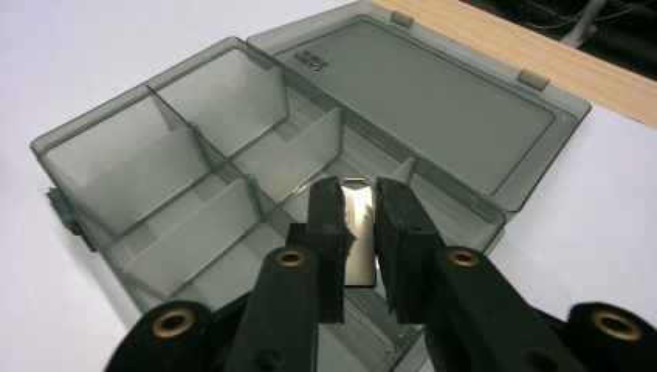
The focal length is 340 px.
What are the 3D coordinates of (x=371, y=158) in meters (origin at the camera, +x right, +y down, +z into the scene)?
(0.027, -0.016, 0.208)

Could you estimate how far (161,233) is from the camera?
18.5cm

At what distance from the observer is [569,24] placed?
4.588ft

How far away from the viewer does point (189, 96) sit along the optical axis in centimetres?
21.1

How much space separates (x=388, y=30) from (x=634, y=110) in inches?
8.00

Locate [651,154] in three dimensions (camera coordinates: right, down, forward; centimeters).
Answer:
(20.6, -2.0, 21.3)

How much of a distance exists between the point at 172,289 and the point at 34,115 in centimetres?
18.3

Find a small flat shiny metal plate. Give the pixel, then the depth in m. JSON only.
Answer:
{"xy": [357, 233], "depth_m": 0.094}

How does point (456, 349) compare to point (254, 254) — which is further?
point (254, 254)

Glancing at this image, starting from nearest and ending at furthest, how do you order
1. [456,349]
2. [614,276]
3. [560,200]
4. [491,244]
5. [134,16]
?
[456,349] → [491,244] → [614,276] → [560,200] → [134,16]

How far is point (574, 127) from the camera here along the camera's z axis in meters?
0.213

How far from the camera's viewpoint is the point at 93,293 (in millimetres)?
168

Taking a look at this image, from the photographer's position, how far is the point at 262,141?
0.220 m

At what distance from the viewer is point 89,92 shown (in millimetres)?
250

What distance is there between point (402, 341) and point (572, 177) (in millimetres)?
151

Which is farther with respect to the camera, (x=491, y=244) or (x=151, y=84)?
(x=151, y=84)

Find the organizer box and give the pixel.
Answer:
(234, 165)

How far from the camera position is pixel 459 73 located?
0.251 m
